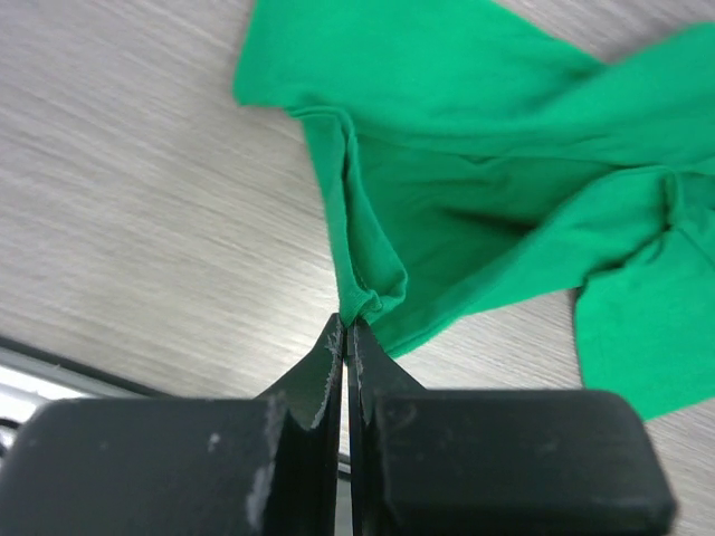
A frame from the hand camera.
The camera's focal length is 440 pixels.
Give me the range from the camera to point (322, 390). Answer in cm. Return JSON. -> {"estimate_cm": 8.3}
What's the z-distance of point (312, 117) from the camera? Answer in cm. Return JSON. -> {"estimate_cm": 28.2}
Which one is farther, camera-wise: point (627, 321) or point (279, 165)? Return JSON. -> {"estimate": "point (627, 321)"}
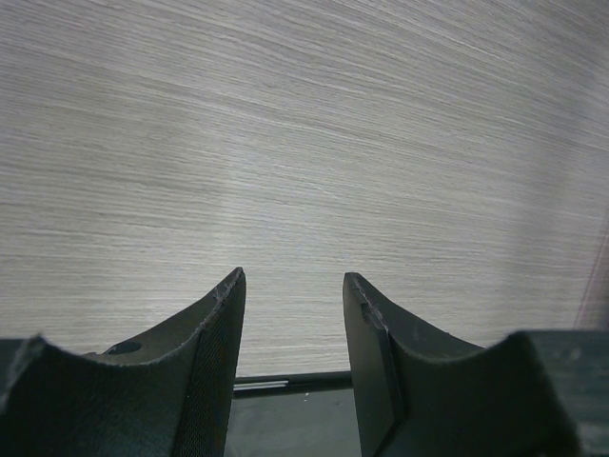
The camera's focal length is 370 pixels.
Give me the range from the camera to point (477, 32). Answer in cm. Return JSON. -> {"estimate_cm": 34.3}
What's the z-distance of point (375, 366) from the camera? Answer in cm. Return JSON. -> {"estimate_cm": 8.4}
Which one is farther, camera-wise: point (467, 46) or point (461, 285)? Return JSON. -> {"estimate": "point (461, 285)"}
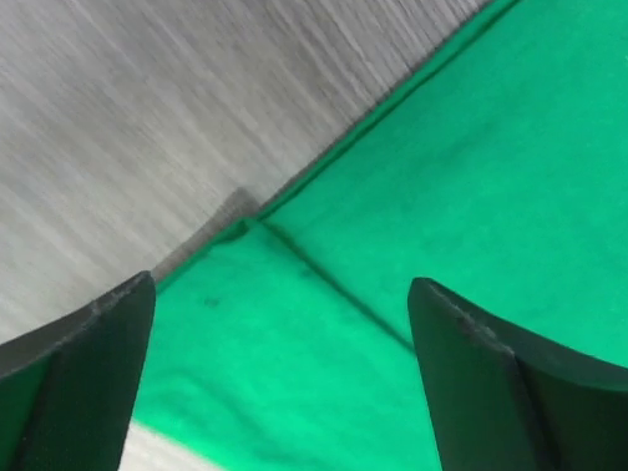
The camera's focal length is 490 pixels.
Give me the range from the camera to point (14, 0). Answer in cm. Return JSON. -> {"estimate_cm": 14.5}
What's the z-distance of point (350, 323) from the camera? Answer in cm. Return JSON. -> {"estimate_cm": 22.1}
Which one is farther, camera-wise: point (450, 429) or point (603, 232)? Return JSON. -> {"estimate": "point (603, 232)"}
